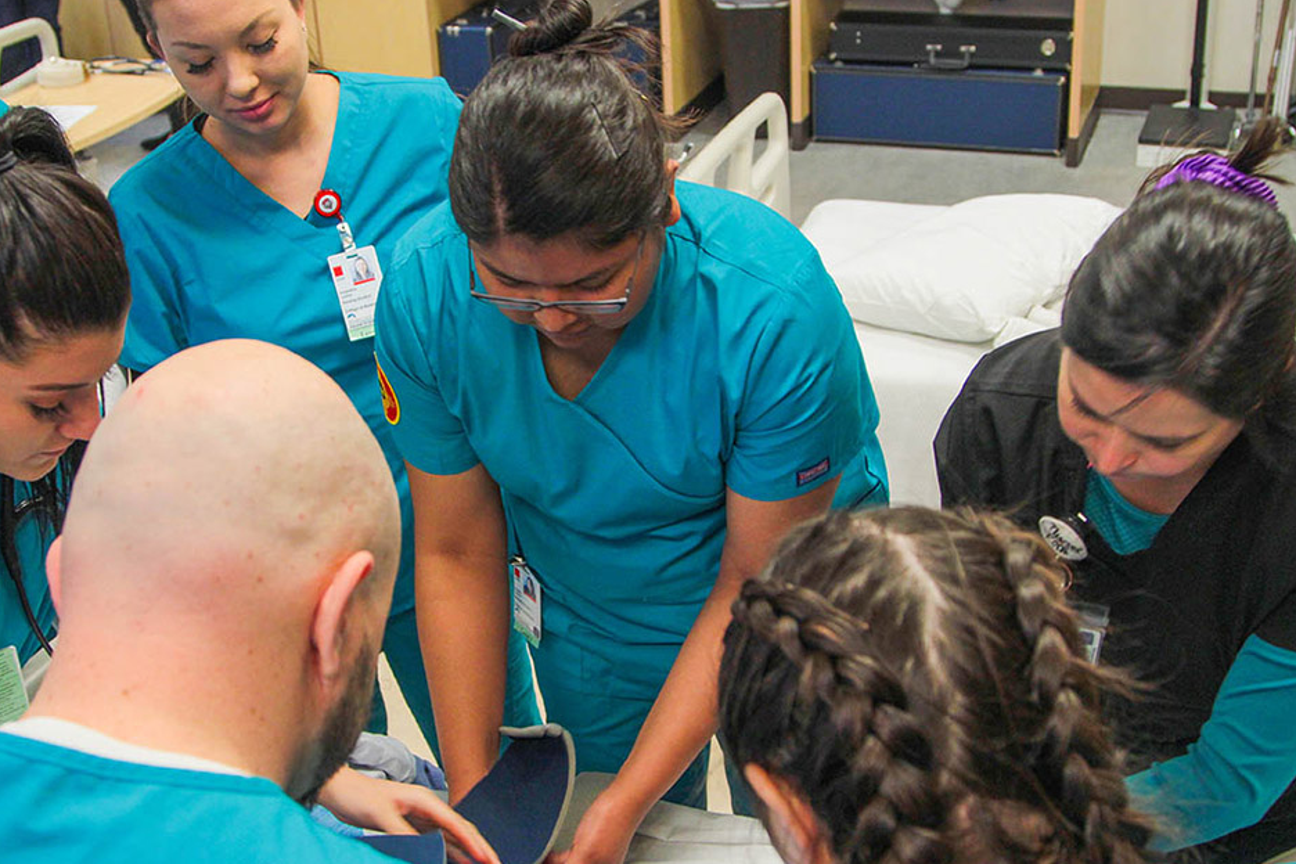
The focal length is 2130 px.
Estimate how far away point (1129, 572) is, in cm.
180.6
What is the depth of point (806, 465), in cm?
177.4
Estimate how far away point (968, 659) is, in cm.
138.6
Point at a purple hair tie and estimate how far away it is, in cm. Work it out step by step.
Pixel: (1217, 176)
Opposite edges: (1165, 173), (1278, 198)
Span in pixels = √((1278 - 1165)² + (198 - 173)²) = 116 px
Actual span ≈ 9.6 cm
Depth = focal length × actual span / span in pixels = 2130 × 9.6 / 116 = 176.3 cm
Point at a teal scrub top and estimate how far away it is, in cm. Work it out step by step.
Pixel: (277, 249)
Opposite edges: (130, 367), (447, 93)
Span in pixels = √((447 - 130)² + (367 - 93)²) = 419 px
Actual span ≈ 41.7 cm
Depth = focal length × actual span / span in pixels = 2130 × 41.7 / 419 = 212.0 cm
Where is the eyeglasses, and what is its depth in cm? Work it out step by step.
Pixel: (558, 302)
Opposite edges: (472, 297), (630, 290)
Span in pixels = √((630 - 472)² + (297 - 290)²) = 158 px
Actual span ≈ 12.6 cm
Depth = focal length × actual span / span in pixels = 2130 × 12.6 / 158 = 169.9 cm
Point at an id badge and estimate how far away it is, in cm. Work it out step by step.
Pixel: (357, 288)
Opposite edges: (355, 249), (359, 339)
Span in pixels = √((359 - 355)² + (339 - 249)²) = 90 px
Actual span ≈ 9.0 cm
Depth = focal length × actual span / span in pixels = 2130 × 9.0 / 90 = 213.0 cm
